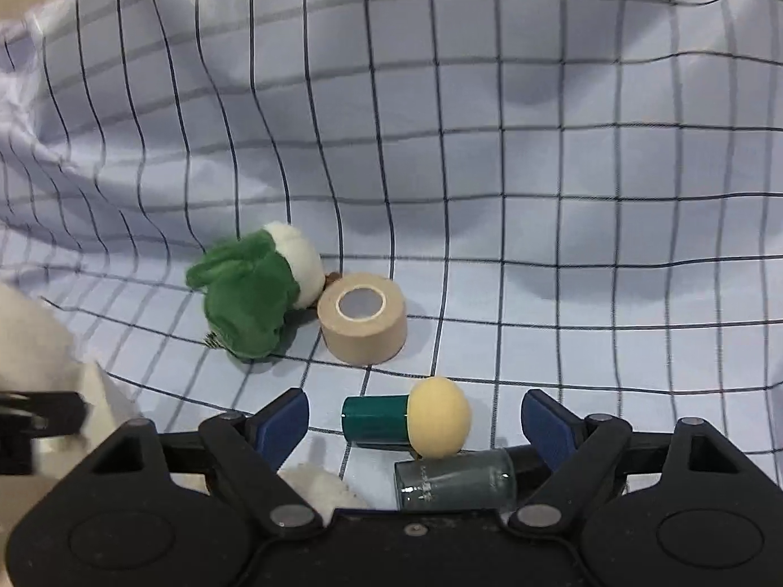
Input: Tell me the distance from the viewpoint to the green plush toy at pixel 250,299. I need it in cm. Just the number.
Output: 18.6
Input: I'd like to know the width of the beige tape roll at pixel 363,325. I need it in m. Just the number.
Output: 0.044
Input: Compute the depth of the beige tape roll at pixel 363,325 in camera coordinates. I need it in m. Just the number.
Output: 0.209
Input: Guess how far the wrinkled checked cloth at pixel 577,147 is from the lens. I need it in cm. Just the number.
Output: 19.3
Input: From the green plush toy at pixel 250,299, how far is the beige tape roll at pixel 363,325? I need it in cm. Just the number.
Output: 5.7
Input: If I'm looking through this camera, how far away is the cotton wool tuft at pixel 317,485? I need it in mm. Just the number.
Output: 171
